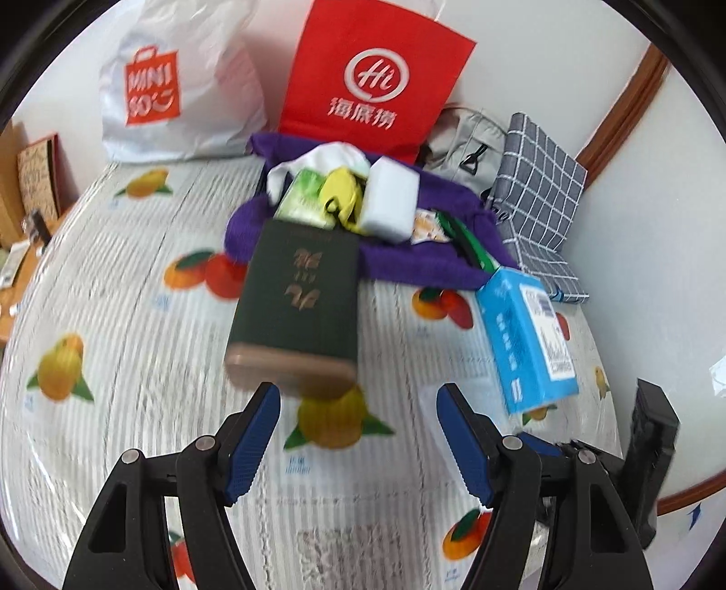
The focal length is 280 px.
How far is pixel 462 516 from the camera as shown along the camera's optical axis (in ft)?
0.608

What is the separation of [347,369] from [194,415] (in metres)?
0.118

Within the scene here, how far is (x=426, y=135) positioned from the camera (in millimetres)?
364

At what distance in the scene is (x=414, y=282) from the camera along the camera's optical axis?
288 millimetres

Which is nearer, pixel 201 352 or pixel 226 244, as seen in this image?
pixel 201 352

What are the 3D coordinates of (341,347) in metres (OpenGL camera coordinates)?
(-0.010, -0.019, -0.164)

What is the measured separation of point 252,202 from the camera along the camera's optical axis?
0.233 m

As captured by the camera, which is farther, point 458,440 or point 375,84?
point 375,84

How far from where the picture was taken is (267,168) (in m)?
0.277

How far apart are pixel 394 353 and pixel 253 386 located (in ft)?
0.419

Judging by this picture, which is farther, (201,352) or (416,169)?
(416,169)

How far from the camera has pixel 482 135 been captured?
36.7 centimetres

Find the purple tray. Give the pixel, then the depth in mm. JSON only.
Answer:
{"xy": [422, 268], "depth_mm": 276}

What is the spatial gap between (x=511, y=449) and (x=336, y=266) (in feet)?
0.522

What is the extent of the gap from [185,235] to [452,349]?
0.298 m

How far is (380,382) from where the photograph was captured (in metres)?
0.231

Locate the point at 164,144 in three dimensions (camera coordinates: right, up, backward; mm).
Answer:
(-250, 220, -243)

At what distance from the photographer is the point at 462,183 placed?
1.390ft
